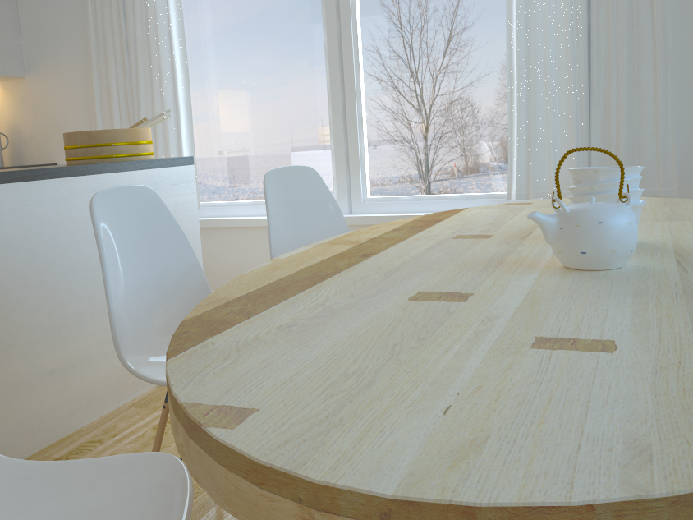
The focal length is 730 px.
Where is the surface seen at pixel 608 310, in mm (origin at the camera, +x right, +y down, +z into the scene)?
(353, 67, 998)

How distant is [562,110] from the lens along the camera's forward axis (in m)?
3.55

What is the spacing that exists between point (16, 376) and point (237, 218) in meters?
2.17

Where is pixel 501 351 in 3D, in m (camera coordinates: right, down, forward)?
(0.18, 0.10, 0.84)

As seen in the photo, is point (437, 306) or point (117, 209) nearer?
point (437, 306)

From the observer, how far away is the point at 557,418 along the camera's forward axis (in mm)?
643

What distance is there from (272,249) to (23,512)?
1346mm

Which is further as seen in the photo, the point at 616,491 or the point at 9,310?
the point at 9,310

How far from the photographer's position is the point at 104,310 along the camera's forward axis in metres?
2.76

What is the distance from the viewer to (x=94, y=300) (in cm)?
270

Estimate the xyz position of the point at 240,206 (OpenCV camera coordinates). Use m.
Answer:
(-0.66, -0.33, 4.50)

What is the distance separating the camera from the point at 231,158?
14.8ft

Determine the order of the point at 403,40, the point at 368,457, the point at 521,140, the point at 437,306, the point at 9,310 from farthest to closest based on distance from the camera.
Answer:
the point at 403,40
the point at 521,140
the point at 9,310
the point at 437,306
the point at 368,457

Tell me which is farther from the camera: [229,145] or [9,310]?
[229,145]

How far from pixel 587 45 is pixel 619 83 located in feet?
0.77

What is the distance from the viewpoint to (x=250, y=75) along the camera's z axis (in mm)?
4351

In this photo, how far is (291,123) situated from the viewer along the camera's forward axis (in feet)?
14.1

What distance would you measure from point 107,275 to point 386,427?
1.17m

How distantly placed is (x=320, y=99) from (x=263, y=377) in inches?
141

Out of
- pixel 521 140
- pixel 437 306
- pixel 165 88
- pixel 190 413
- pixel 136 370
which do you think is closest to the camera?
pixel 190 413

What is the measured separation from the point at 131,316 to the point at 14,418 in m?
0.94

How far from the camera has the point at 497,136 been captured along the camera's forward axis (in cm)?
388

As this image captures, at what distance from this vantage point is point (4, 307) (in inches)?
91.1
